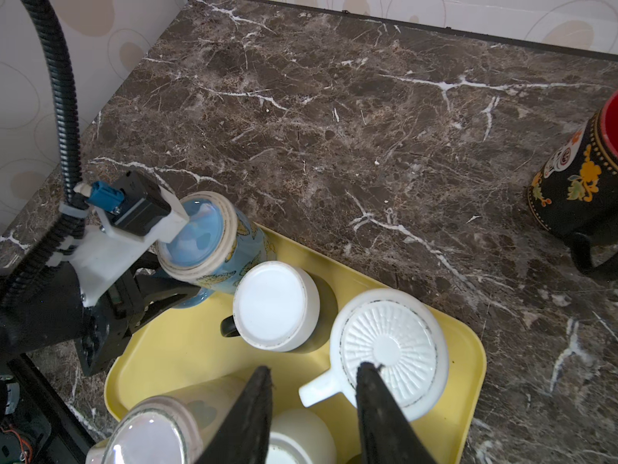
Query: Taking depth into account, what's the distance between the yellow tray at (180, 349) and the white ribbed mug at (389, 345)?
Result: 268 mm.
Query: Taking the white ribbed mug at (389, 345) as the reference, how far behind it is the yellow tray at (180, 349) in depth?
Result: 133 mm.
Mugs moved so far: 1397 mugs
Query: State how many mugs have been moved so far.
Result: 1397 mugs
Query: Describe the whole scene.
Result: Several mugs and cups, some of them upside down, sit on a yellow tray on a dark marbled surface with pale veins. A black robotic gripper on the left is at a blue cup, and a dark mug with painted flowers stands off the tray at the right. Dark gripper fingers reach in from the bottom edge.
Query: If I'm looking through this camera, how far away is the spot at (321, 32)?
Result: 465 mm.
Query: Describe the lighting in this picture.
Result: Soft and fairly dim.
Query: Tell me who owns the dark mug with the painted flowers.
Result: I can't tell who owns it from a photo.
